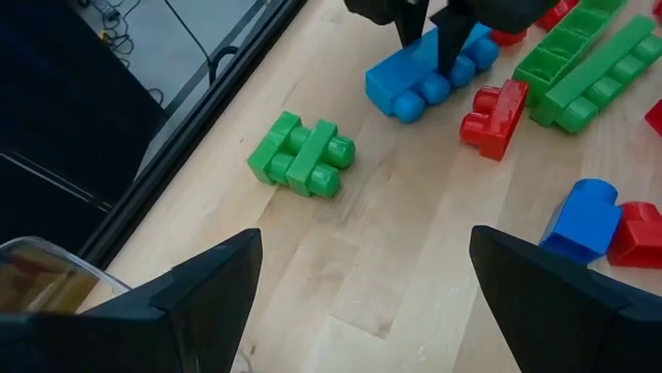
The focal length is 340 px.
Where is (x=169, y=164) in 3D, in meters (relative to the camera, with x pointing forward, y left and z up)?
(0.340, 0.168, 0.026)

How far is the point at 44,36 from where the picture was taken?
1094mm

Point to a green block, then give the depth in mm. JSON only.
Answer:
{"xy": [301, 155], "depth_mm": 291}

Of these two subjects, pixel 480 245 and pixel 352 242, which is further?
pixel 352 242

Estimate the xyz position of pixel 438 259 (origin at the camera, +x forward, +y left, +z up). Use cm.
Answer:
(26.0, -8.1, -5.4)

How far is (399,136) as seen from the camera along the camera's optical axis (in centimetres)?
32.1

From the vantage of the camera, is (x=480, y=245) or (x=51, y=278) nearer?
(x=480, y=245)

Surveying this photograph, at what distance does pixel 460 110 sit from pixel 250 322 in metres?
0.27

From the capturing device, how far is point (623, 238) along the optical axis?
0.22 meters

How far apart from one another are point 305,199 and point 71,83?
1322mm

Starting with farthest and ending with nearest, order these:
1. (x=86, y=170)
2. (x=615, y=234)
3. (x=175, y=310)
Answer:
(x=86, y=170) > (x=615, y=234) > (x=175, y=310)

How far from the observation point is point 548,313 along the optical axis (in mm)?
72

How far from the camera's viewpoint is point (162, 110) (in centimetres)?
163.9

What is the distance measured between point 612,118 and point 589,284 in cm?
30.4

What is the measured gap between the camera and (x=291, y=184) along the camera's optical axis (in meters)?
0.30

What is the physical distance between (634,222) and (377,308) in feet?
0.60

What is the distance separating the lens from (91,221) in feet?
4.33

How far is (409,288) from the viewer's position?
25.3 centimetres
